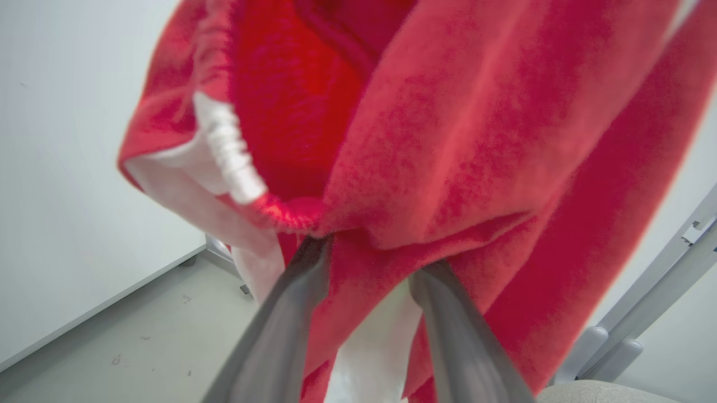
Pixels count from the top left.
Looking at this photo, is the surface at (583, 361) farther from the camera than the surface at (110, 24)? Write 1 for yes and 0 for no.
=> 1
Please tell me the depth of the surface at (126, 313) as seen from the camera.
=> 24.2 inches
distance from the surface at (126, 313) to the surface at (176, 368)?
=> 7.9 inches
